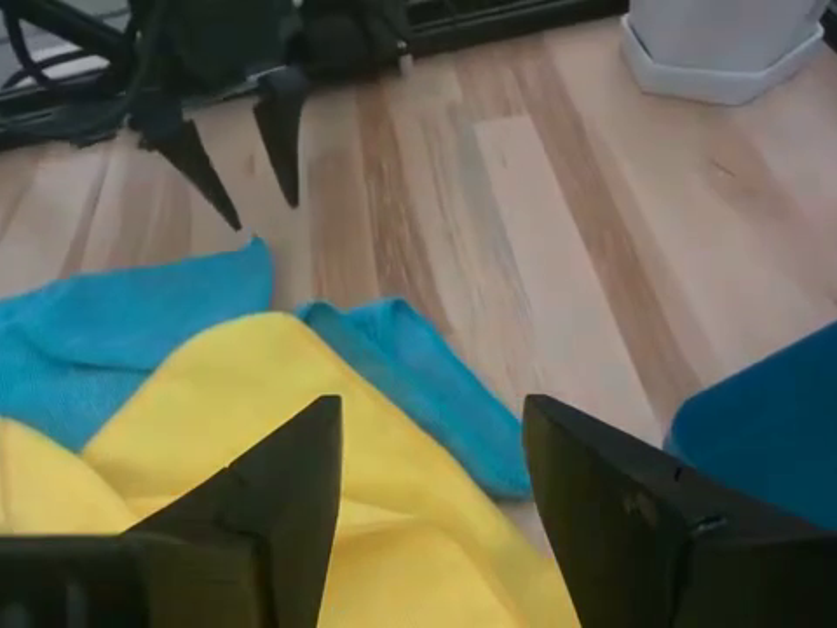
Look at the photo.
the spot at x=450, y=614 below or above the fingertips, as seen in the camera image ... below
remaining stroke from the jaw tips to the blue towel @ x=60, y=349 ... 0.235 metres
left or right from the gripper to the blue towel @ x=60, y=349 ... left
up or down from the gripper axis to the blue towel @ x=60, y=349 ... down
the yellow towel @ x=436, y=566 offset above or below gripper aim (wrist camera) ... down: 0.134 metres
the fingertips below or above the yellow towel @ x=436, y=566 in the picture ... above
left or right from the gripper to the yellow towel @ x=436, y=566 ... right
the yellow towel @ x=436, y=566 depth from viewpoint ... 0.248 metres
